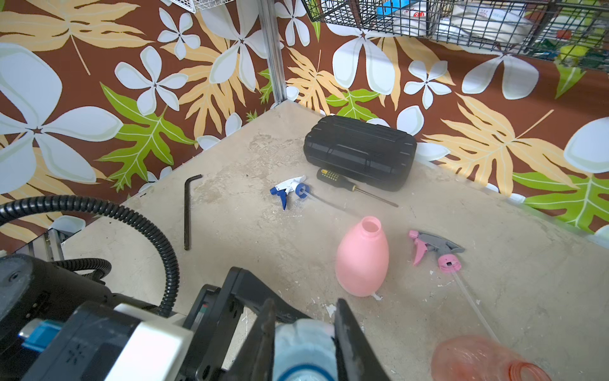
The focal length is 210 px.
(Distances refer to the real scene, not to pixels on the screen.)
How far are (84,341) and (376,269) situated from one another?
29.3 centimetres

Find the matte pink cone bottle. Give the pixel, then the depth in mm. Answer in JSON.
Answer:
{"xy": [362, 260], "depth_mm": 292}

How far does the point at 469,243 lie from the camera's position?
398 millimetres

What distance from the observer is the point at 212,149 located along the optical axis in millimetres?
640

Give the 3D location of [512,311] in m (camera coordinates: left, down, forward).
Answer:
(-0.321, 0.174, 0.327)

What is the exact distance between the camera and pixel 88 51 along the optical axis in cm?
41.8

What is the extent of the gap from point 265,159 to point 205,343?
47.7 centimetres

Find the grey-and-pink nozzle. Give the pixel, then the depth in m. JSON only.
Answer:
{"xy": [435, 247], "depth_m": 0.383}

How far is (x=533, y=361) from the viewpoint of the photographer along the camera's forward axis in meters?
0.291

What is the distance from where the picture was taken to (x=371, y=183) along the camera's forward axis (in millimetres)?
486

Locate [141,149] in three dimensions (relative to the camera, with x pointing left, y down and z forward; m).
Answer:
(0.429, -0.102, 0.566)

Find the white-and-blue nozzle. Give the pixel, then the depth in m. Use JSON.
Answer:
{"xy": [289, 190], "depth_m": 0.499}

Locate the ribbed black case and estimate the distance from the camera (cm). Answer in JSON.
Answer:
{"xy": [359, 151], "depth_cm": 47.6}

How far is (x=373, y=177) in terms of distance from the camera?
0.467 metres

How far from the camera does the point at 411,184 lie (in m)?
0.493

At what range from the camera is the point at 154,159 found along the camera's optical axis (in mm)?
602

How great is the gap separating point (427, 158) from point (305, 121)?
36.4cm

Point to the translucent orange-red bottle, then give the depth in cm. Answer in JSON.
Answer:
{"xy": [477, 359], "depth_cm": 23.1}

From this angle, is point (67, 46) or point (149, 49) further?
point (149, 49)

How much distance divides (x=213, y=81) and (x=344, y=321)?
2.310 ft

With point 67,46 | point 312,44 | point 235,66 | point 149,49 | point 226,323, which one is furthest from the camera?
point 235,66

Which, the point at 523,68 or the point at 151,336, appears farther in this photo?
the point at 523,68
